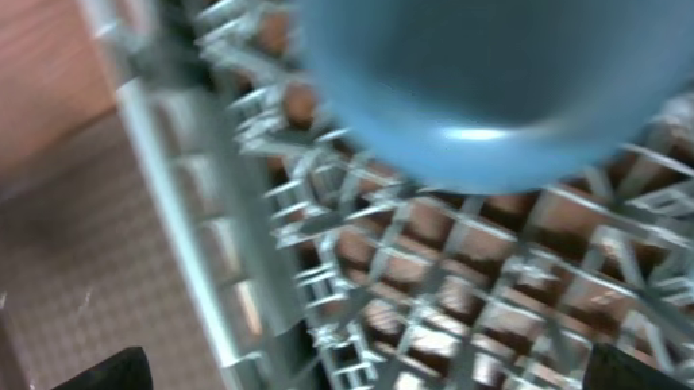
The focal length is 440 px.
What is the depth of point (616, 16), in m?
0.162
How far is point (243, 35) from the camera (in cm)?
29.7
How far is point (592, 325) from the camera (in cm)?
27.3
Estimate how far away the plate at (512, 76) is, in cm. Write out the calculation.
Physical span ≈ 15.4 cm
Edges: (317, 88), (679, 88)
Apparent span = 679 − 317 = 362 px
Depth = focal length × physical span ÷ apparent span = 440 × 15.4 ÷ 362 = 18.7 cm
